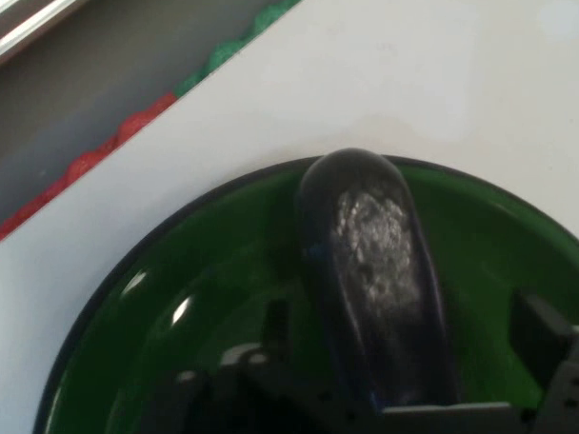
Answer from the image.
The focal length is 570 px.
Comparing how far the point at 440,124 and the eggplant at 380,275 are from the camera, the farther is the point at 440,124.
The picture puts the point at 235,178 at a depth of 25.7 centimeters.
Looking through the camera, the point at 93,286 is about 24.4 centimeters away.
